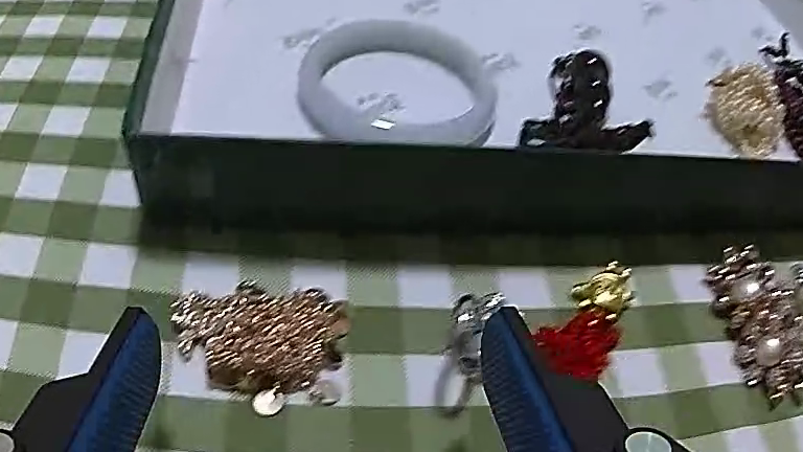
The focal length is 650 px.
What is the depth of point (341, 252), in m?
0.178
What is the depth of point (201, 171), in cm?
16.2
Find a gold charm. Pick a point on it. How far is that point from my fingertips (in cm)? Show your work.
Where the fingertips would meet: pixel (322, 329), depth ≈ 13.1 cm
Gold charm: pixel (267, 346), depth ≈ 15.1 cm
Ahead = object depth − fingertip depth = 15.1 − 13.1 = 2.0 cm
Right of the fingertips ≈ -1.3 cm
Down from the fingertips ≈ 1.0 cm
Distance = √(ahead² + right² + down²) = √(2.0² + (-1.3)² + 1.0²) = 2.6 cm
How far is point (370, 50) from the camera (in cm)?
24.4
